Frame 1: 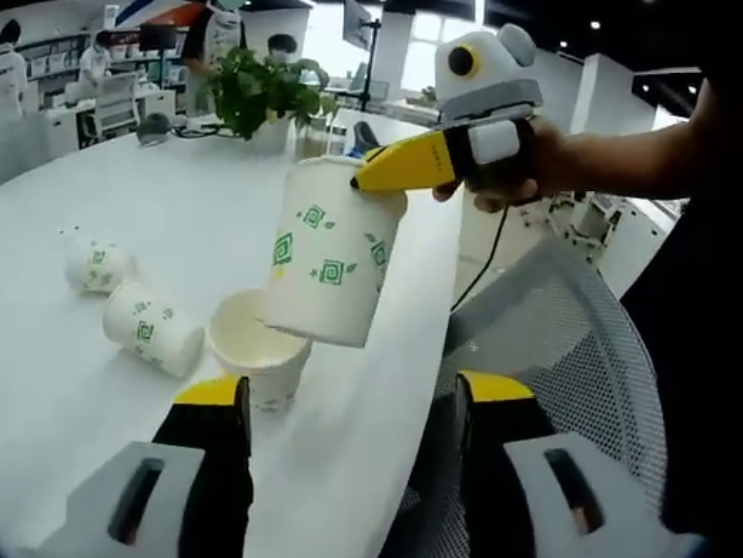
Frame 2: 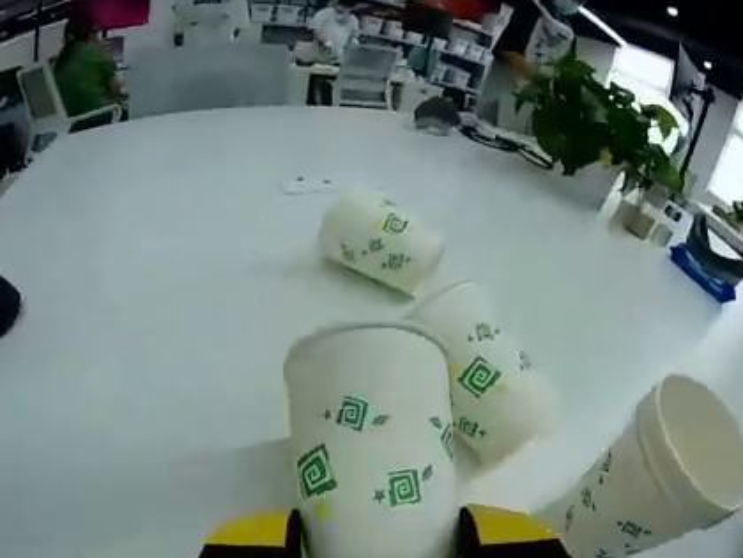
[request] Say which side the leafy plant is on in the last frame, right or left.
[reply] right
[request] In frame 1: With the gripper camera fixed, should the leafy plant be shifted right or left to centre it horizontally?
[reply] right
